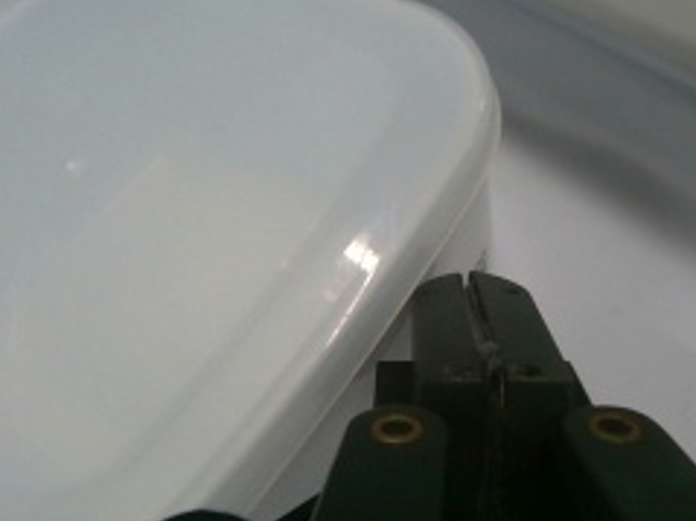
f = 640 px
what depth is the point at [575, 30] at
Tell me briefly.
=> Depth: 19 cm.
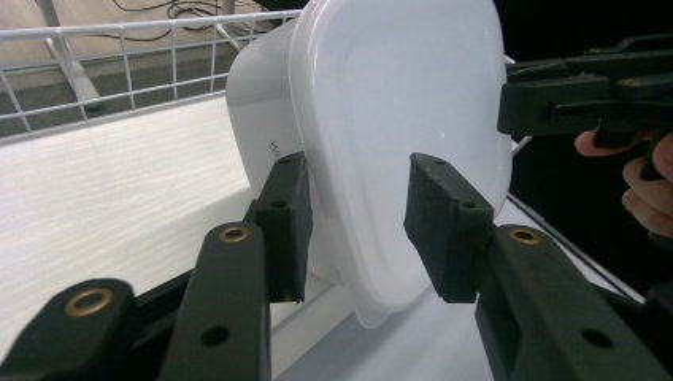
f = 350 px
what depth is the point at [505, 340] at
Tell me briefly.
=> Depth: 7 cm.
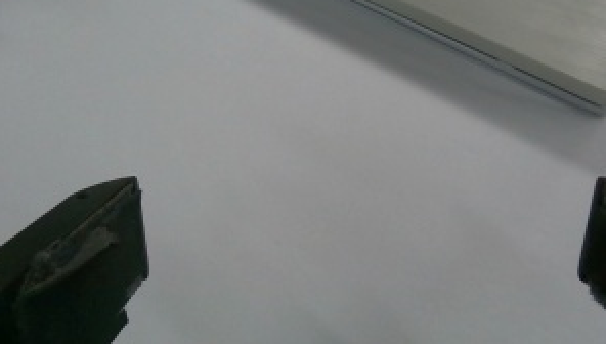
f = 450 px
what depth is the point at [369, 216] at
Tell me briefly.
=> Depth: 20 cm.
